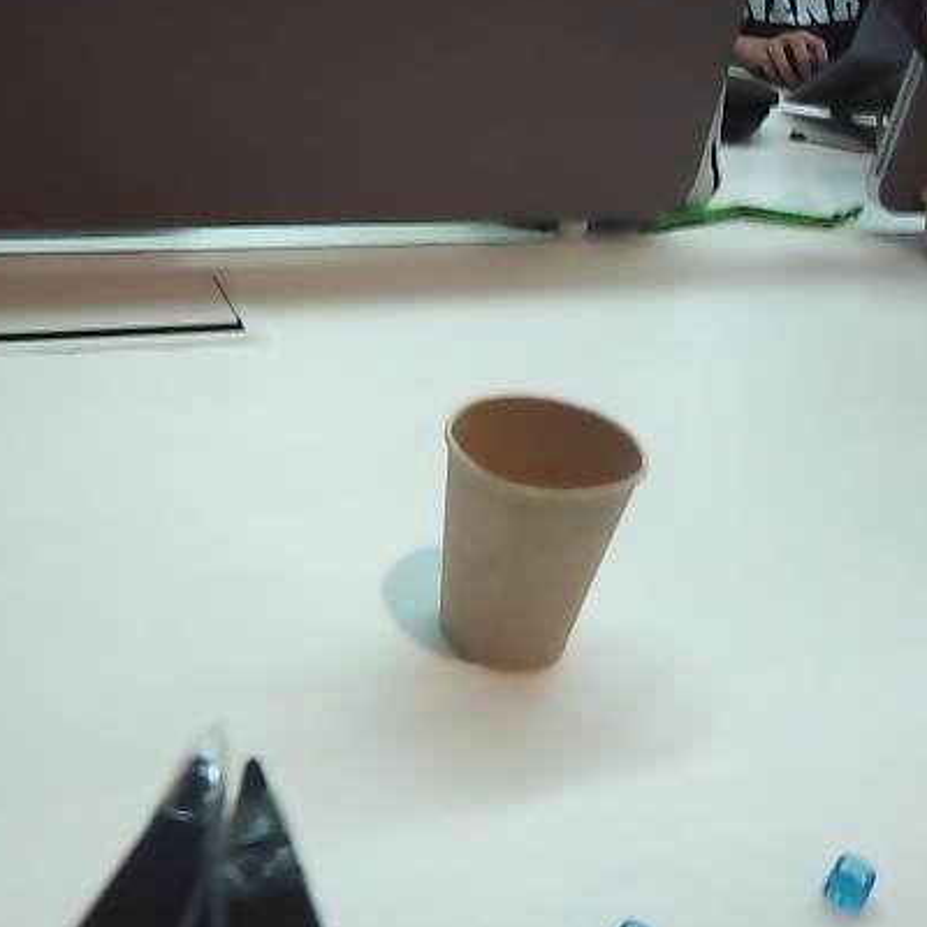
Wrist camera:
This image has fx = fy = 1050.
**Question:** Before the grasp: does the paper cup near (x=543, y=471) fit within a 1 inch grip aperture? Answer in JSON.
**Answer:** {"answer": false}

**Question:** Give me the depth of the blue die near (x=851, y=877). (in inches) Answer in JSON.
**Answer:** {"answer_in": 12.9}

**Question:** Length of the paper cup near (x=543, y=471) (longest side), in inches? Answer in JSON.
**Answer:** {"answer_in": 4.1}

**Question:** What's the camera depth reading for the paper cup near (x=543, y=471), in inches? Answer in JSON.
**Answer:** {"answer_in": 16.8}

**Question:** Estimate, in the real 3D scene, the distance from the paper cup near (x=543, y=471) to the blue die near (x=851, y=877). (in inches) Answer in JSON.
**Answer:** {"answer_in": 6.7}

